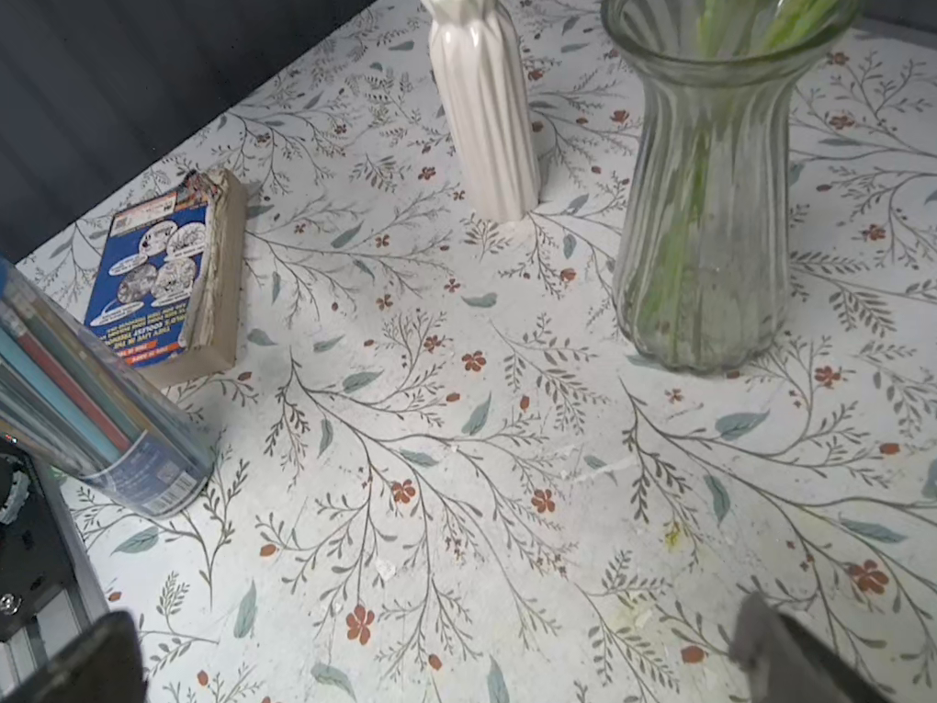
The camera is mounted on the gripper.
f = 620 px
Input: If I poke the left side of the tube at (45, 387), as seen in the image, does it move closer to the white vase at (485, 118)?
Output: yes
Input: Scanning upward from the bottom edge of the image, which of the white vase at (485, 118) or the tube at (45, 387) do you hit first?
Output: the tube
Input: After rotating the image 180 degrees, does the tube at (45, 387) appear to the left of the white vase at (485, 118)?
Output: no
